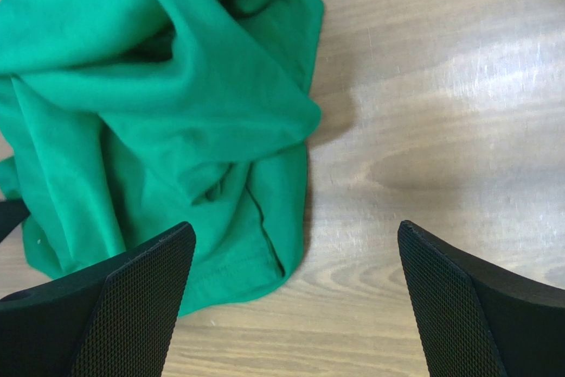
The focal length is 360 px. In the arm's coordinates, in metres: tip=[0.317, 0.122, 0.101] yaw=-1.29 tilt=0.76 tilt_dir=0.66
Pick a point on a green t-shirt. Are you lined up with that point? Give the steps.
Green t-shirt: at (143, 80)
Going straight down, the gripper lands at: (346, 193)
Gap right in the picture ≈ -0.082 m
Gap up in the picture ≈ 0.067 m
Picture right, in the arm's axes = (cos(yaw), sin(yaw)) = (cos(-1.29), sin(-1.29)) = (0.277, -0.961)
Picture up, in the arm's axes = (-sin(yaw), cos(yaw)) = (0.961, 0.277)
Move = gap right * picture right + gap up * picture up = -0.082 * (0.277, -0.961) + 0.067 * (0.961, 0.277) = (0.042, 0.097) m
Goal = tip + move = (0.317, 0.122) + (0.042, 0.097) = (0.359, 0.219) m
Length of the move = sqrt(0.042^2 + 0.097^2) = 0.106 m
Lined up (within 0.02 m)? 0.106 >= 0.02, so no
